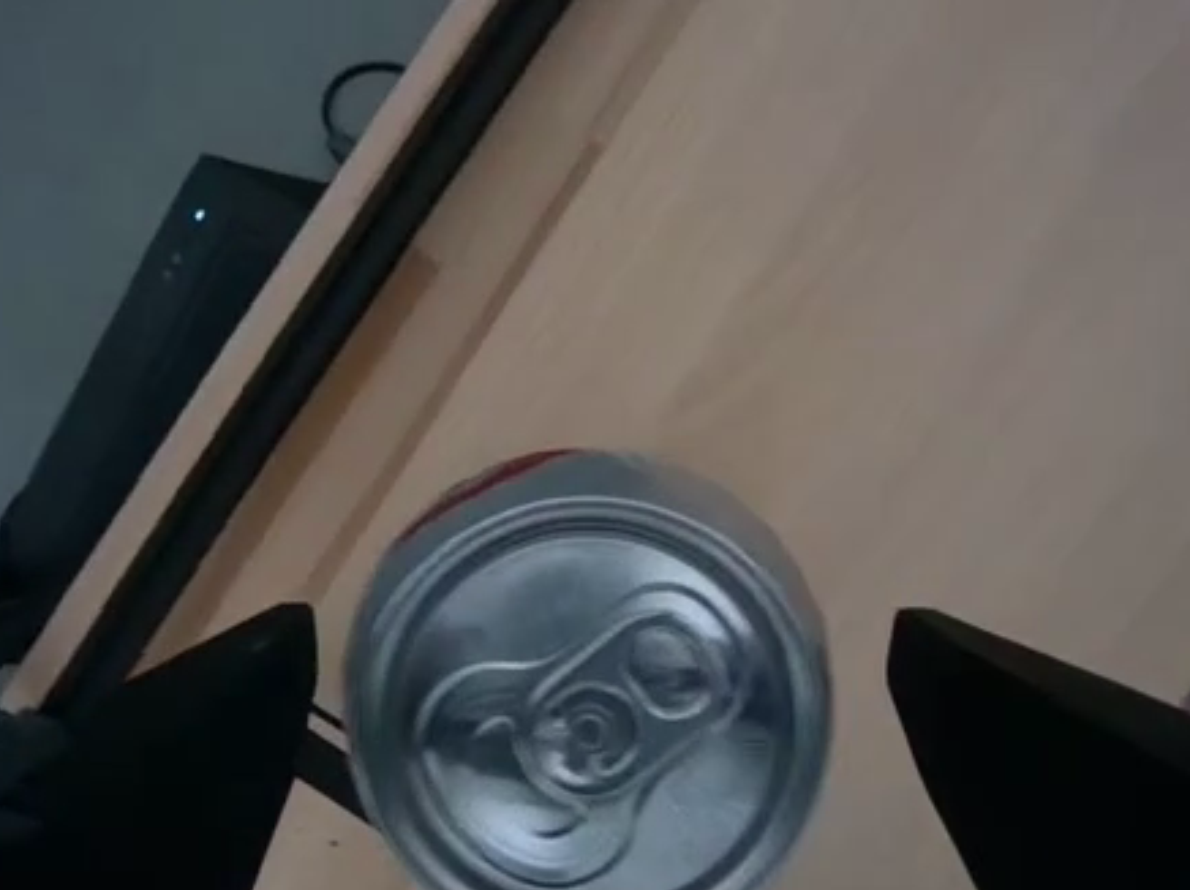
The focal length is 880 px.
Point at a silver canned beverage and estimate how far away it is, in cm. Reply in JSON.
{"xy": [589, 668], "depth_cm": 9.7}
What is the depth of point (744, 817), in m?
0.096
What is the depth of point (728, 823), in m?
0.096
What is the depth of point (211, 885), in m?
0.079
